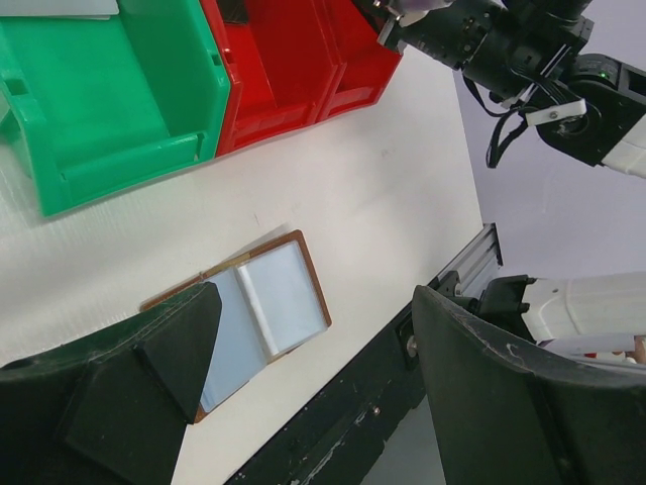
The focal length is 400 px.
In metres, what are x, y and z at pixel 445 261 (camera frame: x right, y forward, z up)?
(0.193, 0.644, -0.024)

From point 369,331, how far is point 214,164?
27.3 centimetres

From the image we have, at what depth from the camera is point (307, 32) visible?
334 mm

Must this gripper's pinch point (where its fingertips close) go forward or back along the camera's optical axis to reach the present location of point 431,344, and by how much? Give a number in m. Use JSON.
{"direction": "back", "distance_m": 0.030}

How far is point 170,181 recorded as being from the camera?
302 mm

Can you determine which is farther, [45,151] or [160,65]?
[160,65]

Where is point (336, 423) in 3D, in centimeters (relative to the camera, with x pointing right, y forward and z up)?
(1.0, 42.9, -19.3)

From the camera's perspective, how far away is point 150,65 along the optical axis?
27.9 cm

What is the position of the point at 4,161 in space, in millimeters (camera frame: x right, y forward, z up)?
(-188, 227, 49)

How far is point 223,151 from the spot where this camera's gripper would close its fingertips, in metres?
0.19

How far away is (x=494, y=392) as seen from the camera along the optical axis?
74mm

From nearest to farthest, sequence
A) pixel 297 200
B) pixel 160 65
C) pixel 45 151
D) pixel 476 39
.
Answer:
pixel 45 151 → pixel 160 65 → pixel 476 39 → pixel 297 200

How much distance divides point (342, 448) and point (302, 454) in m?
0.06

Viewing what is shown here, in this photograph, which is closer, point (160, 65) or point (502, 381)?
point (502, 381)

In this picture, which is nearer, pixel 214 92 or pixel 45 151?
pixel 45 151

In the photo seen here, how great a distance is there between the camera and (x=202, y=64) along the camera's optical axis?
0.819 feet

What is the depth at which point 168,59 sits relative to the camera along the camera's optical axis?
0.27m

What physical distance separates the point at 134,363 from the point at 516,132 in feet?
1.17

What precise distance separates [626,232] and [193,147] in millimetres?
725

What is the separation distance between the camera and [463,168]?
712mm

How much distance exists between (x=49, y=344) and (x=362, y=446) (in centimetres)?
35.1

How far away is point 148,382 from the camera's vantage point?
3.61 inches

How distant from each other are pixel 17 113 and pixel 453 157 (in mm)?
630

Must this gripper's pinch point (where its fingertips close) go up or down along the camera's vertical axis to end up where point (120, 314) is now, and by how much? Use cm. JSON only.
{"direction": "down", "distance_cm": 3.1}

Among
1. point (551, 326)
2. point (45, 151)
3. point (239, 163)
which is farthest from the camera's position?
point (551, 326)

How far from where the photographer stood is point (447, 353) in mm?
103

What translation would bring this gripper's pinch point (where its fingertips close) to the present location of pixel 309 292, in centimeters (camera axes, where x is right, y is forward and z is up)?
(-1.2, 22.5, -2.7)
